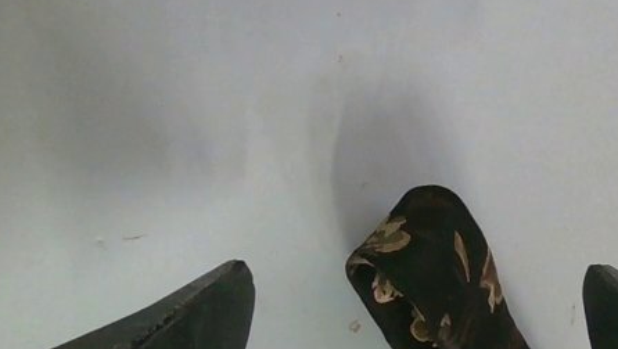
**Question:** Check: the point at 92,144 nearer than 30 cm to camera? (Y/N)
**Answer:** Y

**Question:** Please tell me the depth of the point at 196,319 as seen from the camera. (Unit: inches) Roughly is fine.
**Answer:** about 5 in

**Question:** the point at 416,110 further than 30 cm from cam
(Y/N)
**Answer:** N

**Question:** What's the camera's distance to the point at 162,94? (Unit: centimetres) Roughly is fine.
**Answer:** about 17 cm

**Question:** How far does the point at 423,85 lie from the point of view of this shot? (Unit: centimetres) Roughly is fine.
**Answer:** about 21 cm

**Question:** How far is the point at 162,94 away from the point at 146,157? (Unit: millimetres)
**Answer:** about 18 mm

